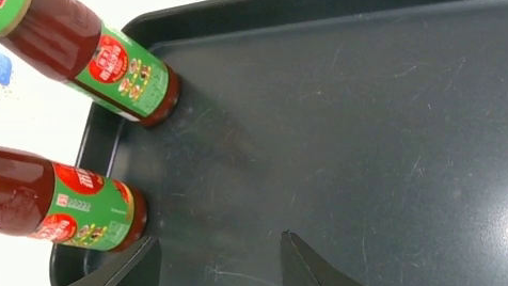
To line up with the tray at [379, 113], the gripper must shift right.
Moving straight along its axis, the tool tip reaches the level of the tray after 107 mm.
